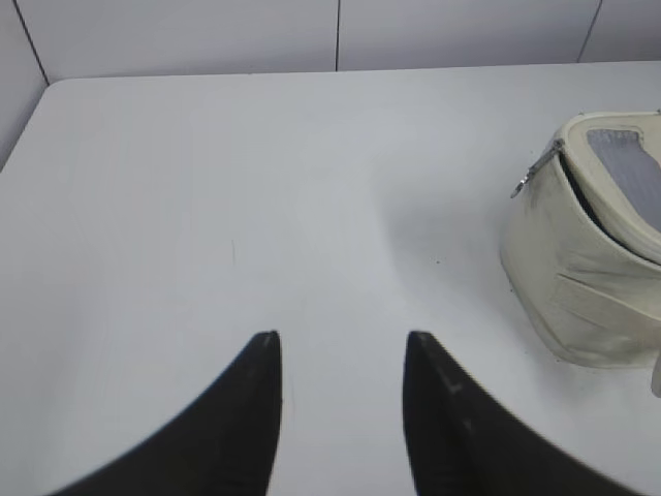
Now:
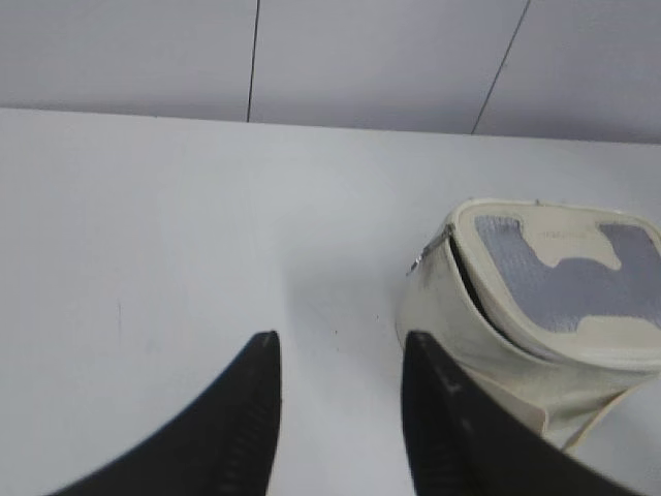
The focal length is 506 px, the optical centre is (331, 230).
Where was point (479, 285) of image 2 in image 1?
[595, 198]
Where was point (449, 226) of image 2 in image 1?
[558, 142]
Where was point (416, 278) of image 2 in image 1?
[522, 199]
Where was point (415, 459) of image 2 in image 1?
on the gripper
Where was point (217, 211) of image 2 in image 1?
[314, 156]
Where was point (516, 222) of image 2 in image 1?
[635, 134]
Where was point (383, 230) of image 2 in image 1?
[482, 165]
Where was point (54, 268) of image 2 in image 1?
[174, 213]
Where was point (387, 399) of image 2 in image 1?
[496, 326]
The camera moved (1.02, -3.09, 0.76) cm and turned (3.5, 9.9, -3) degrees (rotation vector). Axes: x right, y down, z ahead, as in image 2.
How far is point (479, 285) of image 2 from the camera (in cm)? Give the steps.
Match in image 1: (595, 198)
Lens distortion: small
Without the rotation = (595, 198) rotated by (-3.5, -9.9, 3) degrees = (492, 241)
Parallax in y = 241 − 285 = -44 px
Pixels from centre = 241 − 230 = 11 px
Depth = (focal length × move down − pixels from centre × move ahead) / parallax = (506 × (-3.09) − 11 × 0.76) / (-44) = (-1563.54 − 8.36) / (-44) = -1571.9 / (-44) = 35.7 cm
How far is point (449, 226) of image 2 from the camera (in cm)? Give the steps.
Match in image 1: (558, 142)
Lens distortion: small
Without the rotation = (558, 142) rotated by (-3.5, -9.9, 3) degrees = (461, 187)
Parallax in y = 187 − 226 = -39 px
Pixels from centre = 187 − 230 = -43 px
Depth = (focal length × move down − pixels from centre × move ahead) / parallax = (506 × (-3.09) − (-43) × 0.76) / (-39) = (-1563.54 − (-32.68)) / (-39) = -1530.86 / (-39) = 39.3 cm
